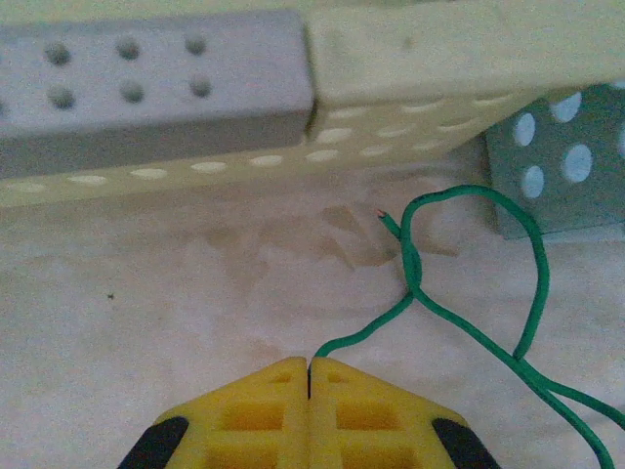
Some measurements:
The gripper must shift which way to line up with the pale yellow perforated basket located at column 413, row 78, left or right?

right

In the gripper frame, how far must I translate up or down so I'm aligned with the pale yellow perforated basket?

up by 69 mm

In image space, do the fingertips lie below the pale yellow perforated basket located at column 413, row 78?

yes

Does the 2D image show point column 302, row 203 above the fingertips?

yes

